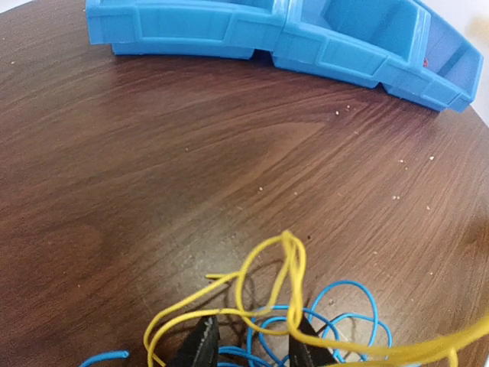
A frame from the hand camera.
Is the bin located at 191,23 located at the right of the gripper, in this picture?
nope
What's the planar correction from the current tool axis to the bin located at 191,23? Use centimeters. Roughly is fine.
5 centimeters left; 13 centimeters up
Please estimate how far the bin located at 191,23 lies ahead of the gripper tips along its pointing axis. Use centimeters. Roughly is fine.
14 centimeters
